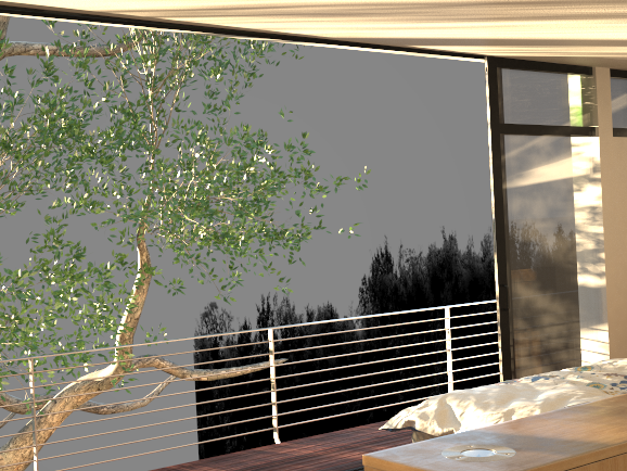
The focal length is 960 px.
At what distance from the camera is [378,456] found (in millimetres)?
1851

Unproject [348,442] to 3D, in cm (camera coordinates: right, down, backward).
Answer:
(23, 136, -630)

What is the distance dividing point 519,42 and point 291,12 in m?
1.56

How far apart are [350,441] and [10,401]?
31.5 ft

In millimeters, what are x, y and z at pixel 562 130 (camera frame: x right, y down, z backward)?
(1720, -723, -6638)

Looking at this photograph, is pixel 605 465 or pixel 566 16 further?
pixel 566 16

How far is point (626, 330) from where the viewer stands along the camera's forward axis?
6975 millimetres

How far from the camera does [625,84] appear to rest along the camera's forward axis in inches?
279

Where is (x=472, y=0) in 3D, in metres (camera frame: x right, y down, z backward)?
(0.55, -0.81, -3.33)

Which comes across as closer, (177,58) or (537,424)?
(537,424)

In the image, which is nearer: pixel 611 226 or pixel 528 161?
pixel 528 161

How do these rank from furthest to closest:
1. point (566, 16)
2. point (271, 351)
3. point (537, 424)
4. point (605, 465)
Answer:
point (271, 351) > point (566, 16) > point (537, 424) > point (605, 465)

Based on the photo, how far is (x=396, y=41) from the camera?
5.36 meters

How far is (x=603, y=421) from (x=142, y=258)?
9295 mm

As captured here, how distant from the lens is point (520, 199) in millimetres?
6370

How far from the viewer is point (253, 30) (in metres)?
5.08

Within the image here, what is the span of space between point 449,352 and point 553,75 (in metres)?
2.24

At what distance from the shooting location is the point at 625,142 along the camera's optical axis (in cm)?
702

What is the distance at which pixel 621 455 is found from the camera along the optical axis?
186 centimetres

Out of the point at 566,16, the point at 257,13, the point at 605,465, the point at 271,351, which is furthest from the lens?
the point at 271,351

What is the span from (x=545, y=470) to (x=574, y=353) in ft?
16.9

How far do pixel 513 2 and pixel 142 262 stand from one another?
323 inches

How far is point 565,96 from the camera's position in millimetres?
6679
